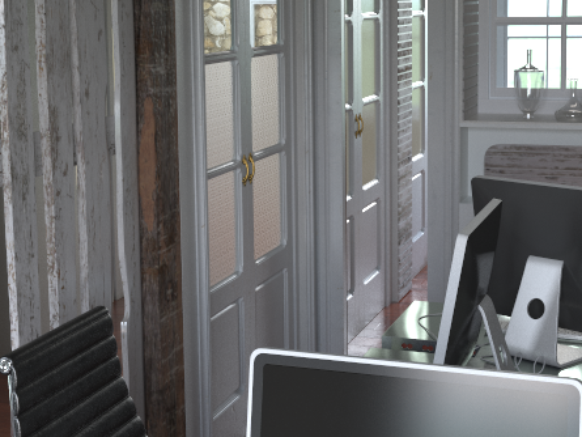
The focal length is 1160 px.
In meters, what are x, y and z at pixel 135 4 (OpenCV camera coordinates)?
(-0.48, -0.66, 3.50)

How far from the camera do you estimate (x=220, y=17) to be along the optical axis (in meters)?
4.16

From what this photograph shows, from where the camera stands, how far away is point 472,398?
5.39 feet

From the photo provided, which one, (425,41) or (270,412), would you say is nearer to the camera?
(270,412)

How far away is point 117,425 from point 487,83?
2.95 metres

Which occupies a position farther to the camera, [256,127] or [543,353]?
[256,127]

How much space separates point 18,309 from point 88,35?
80 cm

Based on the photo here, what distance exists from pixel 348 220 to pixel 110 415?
3275 millimetres

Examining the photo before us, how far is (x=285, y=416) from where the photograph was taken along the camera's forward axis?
5.69 feet

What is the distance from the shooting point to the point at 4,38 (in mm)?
2829

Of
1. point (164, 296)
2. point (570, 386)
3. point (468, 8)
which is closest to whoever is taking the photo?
point (570, 386)

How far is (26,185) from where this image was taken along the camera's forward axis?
297 centimetres

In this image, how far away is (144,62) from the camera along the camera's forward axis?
3.52 metres

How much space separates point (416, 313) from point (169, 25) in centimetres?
120

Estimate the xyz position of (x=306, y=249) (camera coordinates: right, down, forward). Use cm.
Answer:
(7, 13, 504)

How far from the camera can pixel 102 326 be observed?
8.82 feet

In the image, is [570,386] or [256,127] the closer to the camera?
[570,386]

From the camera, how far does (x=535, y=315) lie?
3.34 m

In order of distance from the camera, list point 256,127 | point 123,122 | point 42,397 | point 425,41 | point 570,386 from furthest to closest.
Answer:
point 425,41 > point 256,127 > point 123,122 > point 42,397 > point 570,386

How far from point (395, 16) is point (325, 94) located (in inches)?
60.1

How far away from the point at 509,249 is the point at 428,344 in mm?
378

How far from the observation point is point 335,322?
521 centimetres

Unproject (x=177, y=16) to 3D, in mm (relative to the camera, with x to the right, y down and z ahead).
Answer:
(-365, -647, 3667)
